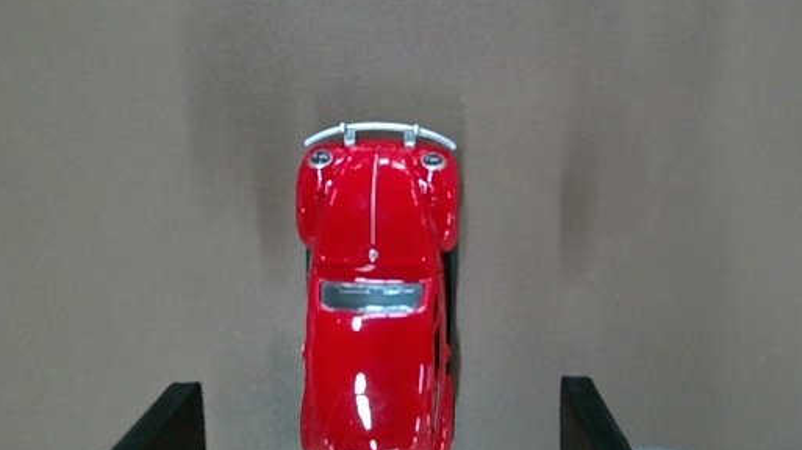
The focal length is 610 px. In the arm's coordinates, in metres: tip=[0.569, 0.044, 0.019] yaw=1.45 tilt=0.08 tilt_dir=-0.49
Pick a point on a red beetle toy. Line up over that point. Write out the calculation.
Red beetle toy: at (374, 311)
Spot straight below the gripper: (385, 391)
Offset right in the image ≈ -0.002 m
Offset up in the image ≈ 0.025 m
Image right, in the arm's axes = (cos(yaw), sin(yaw)) = (cos(1.45), sin(1.45)) = (0.121, 0.993)
Image up, in the arm's axes = (-sin(yaw), cos(yaw)) = (-0.993, 0.121)
Move = offset right × image right + offset up × image up = -0.002 × (0.121, 0.993) + 0.025 × (-0.993, 0.121) = (-0.025, 0.001) m
New position = tip + move = (0.569, 0.044) + (-0.025, 0.001) = (0.544, 0.045) m
Length of the move = √((-0.025)² + 0.001²) = 0.025 m
Already lined up (within 0.02 m)? 0.025 ≥ 0.02, so no
